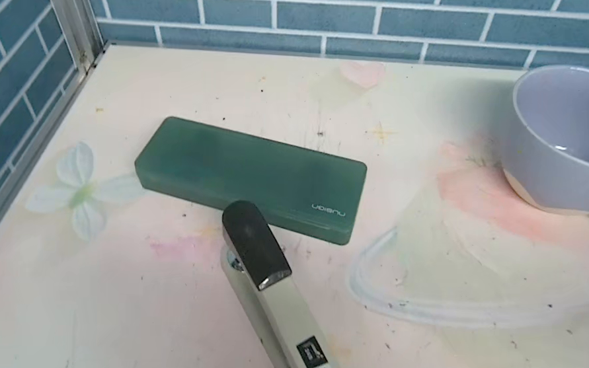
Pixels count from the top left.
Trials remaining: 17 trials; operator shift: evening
Out of the surface at x=527, y=94 and the grey stapler at x=288, y=330, which one is the farther away? Answer: the surface at x=527, y=94
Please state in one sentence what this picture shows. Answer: The picture shows a green case, a pale stapler-like object with a dark end, and a lavender bowl on a light surface with a floral pattern.
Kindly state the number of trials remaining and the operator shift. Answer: 17 trials remaining; evening shift.
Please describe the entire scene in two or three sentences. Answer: A long green case lies on a pale surface decorated with soft floral designs, and a light-coloured object with a dark end, resembling a stapler, lies in front of it. A lavender bowl is partly visible at the right edge. Blue tiles with white grout lines cover the wall behind.
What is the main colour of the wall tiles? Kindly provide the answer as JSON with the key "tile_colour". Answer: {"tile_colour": "blue"}
